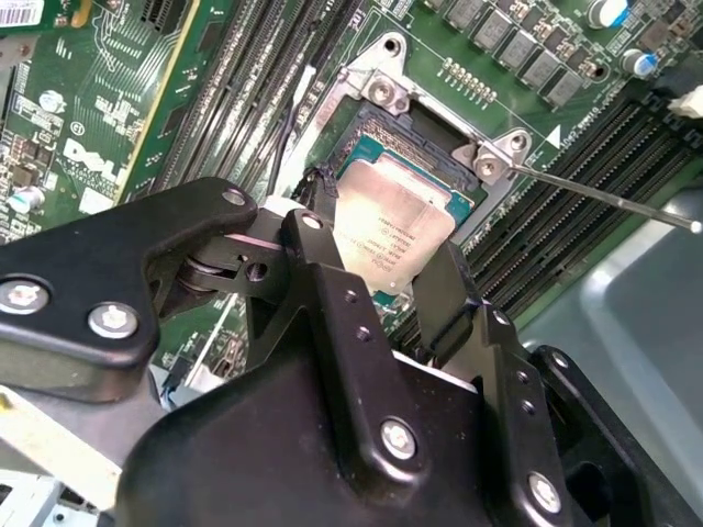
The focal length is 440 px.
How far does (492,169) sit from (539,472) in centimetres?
10.9

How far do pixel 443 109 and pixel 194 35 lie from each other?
81 mm

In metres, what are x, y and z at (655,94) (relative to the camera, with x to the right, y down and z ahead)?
(0.094, -0.051, 0.133)

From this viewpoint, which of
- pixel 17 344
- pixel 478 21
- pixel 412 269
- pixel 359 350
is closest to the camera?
pixel 17 344

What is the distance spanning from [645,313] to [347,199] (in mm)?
114

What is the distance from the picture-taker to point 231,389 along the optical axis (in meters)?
0.07

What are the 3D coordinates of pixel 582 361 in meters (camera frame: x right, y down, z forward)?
(0.089, 0.039, 0.165)

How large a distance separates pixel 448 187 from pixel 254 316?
0.271 feet

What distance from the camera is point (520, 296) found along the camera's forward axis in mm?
188

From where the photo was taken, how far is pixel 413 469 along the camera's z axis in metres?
0.06

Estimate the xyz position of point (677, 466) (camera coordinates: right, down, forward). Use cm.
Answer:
(9.1, 5.8, 12.0)

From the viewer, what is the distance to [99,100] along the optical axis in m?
0.16

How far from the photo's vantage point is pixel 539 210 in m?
0.17

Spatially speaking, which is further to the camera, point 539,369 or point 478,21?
point 478,21

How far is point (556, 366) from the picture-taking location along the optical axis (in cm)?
11.4

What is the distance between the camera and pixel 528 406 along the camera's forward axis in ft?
0.29

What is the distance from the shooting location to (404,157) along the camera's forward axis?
0.16 metres

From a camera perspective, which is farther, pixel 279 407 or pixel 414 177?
pixel 414 177

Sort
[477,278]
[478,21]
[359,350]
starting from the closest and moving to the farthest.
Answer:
[359,350] → [478,21] → [477,278]

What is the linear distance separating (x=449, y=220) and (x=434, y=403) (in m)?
0.08

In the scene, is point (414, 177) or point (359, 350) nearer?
point (359, 350)

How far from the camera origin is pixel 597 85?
0.14 metres

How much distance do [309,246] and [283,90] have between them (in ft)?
0.24
